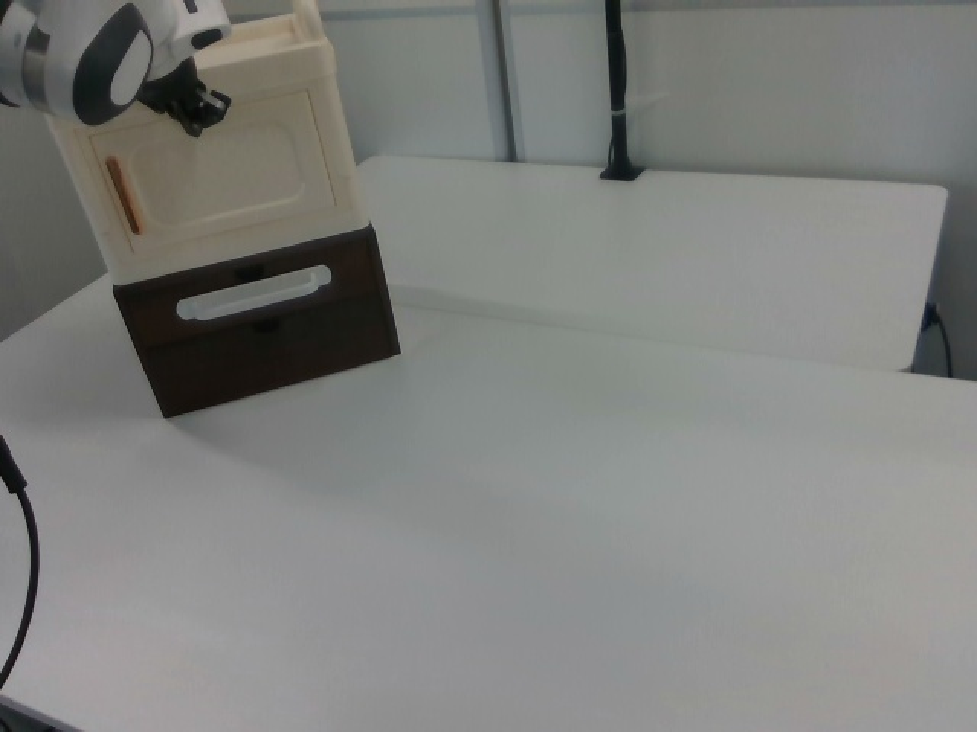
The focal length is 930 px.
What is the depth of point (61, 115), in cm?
83.1
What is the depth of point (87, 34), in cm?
79.6
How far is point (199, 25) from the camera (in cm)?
92.8
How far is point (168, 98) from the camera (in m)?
0.99
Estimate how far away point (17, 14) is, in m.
0.80
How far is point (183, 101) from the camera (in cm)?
103.5
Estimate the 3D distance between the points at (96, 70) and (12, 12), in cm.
8.7
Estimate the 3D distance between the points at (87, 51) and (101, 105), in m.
0.05
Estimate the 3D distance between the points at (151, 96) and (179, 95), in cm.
2.8
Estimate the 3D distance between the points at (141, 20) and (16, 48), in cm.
10.9
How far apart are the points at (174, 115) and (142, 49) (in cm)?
24.4
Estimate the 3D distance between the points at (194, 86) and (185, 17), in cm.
9.5
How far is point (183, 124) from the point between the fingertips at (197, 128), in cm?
3.4
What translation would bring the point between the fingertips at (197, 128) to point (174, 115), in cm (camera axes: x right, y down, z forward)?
-1.0, -0.2, -5.5
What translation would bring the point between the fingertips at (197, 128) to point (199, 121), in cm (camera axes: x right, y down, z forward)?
2.0, 0.6, -5.8
